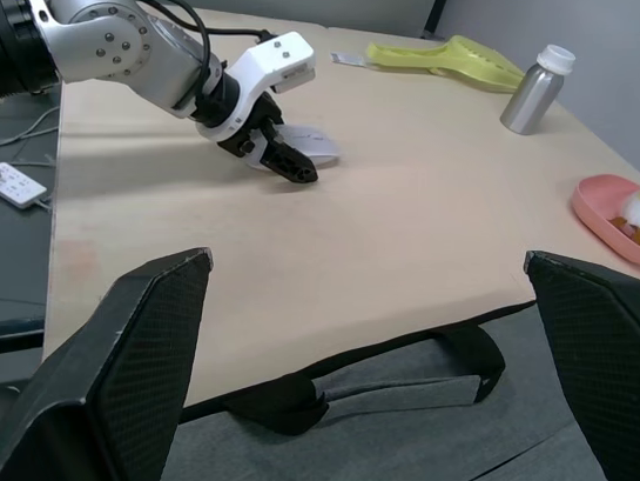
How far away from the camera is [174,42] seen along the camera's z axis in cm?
31.8

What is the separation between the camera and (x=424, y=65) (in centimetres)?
71.7

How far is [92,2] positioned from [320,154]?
9.06 inches

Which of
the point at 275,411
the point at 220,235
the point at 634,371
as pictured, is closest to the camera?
the point at 634,371

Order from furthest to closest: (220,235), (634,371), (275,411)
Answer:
(220,235), (275,411), (634,371)

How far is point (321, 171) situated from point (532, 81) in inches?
14.43

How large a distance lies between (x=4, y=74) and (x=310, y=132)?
0.27m

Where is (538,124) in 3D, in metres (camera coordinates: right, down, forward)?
(0.318, -0.169, 0.657)

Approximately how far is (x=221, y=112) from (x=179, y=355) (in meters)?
0.32

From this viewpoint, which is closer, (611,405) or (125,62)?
(611,405)

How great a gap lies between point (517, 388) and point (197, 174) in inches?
11.52

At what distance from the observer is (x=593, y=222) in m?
0.51

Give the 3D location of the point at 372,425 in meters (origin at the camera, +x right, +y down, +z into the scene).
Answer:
(0.029, 0.101, 0.257)

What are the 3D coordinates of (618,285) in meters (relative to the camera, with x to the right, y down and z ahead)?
(0.049, 0.007, 0.074)

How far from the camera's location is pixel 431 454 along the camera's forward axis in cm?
25.5

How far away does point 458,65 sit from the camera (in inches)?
28.32

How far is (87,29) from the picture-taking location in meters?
0.28

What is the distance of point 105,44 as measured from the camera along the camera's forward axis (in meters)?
0.29

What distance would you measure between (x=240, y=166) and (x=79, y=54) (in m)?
0.16

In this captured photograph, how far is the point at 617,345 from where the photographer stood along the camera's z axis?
71 millimetres

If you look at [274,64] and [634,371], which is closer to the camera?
[634,371]

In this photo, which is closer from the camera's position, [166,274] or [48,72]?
[166,274]

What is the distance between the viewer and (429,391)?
0.894 ft
